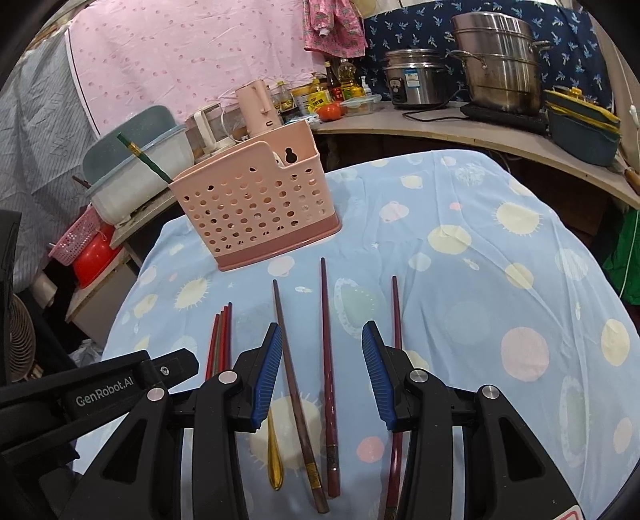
The rice cooker at pixel (416, 78) has a depth from the camera of 65.4 centimetres.
Between the curved counter at pixel (460, 128) and the green chopstick at pixel (144, 158), the lens is nearest to the green chopstick.
The surface at (114, 317) lies at roughly 61.1 centimetres from the camera.
